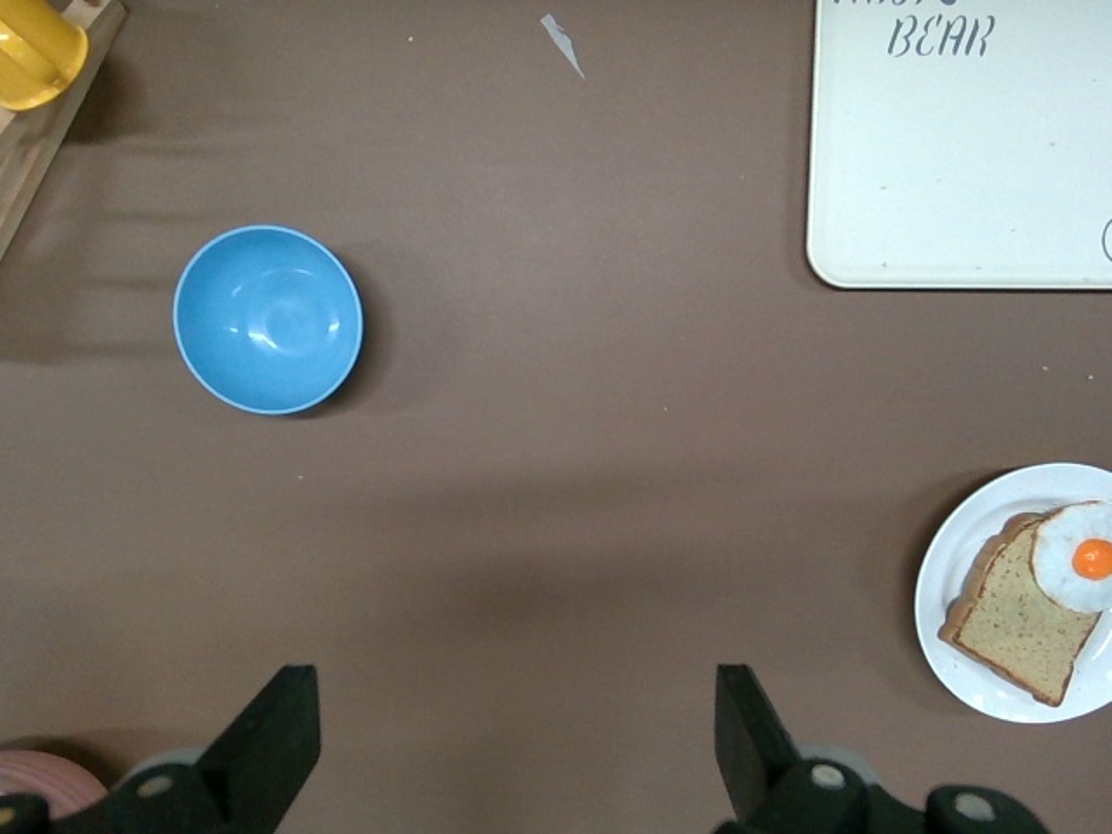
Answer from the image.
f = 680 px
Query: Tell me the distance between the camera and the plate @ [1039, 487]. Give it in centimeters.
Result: 54.3 cm
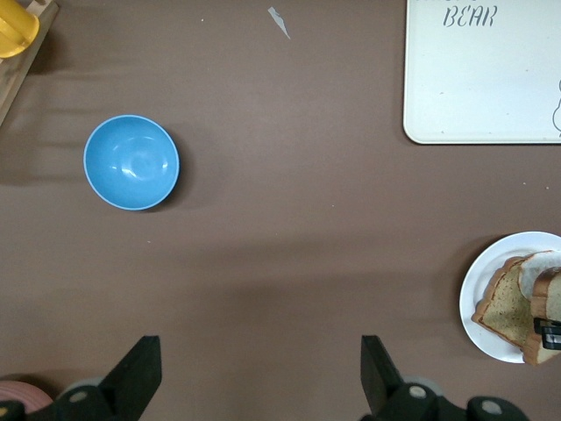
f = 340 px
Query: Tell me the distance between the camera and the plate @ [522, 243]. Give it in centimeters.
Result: 54.1 cm
